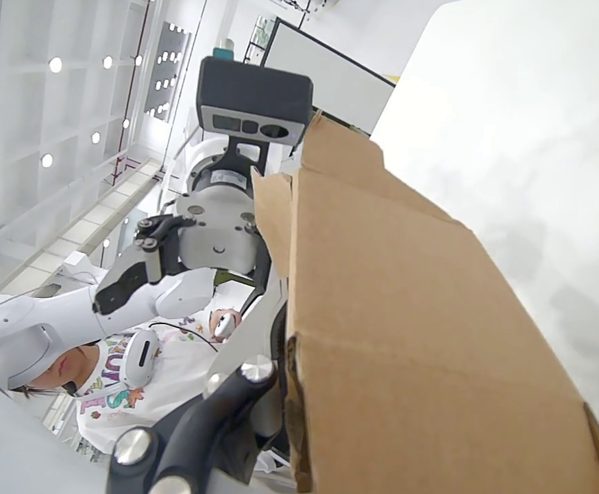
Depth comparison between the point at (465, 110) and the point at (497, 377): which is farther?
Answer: point at (465, 110)
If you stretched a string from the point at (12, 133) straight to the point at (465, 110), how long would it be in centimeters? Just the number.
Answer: 592.4
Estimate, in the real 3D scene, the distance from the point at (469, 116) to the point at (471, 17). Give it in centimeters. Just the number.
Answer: 15.8
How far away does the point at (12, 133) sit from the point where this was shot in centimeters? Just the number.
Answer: 443.7
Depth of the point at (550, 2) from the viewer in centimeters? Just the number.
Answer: 29.1
